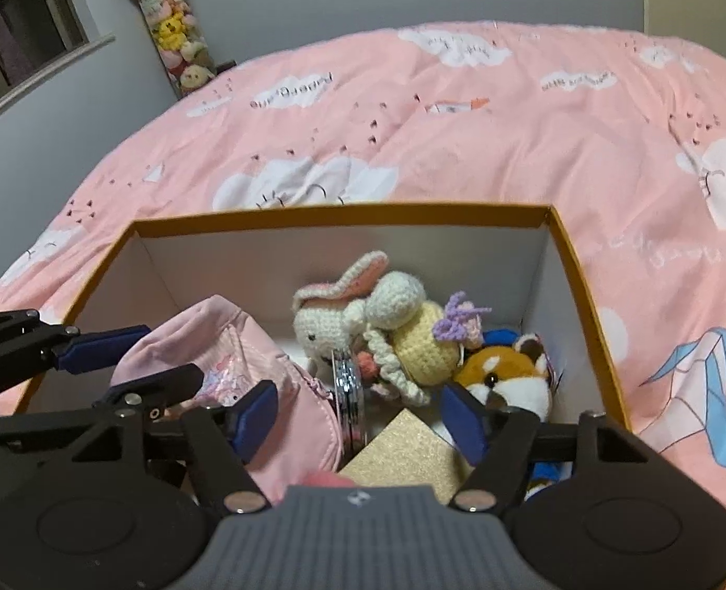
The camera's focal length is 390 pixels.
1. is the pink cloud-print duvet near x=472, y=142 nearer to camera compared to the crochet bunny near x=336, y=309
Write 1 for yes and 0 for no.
0
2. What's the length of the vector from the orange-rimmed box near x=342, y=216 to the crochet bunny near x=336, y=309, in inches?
They're about 2 inches apart.
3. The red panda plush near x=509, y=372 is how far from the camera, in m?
Estimated at 0.20 meters.
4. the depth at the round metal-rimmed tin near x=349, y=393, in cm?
20 centimeters from the camera.
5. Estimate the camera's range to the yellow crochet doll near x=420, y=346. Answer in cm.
The depth is 22 centimeters.
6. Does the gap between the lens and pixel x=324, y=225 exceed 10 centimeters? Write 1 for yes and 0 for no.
1
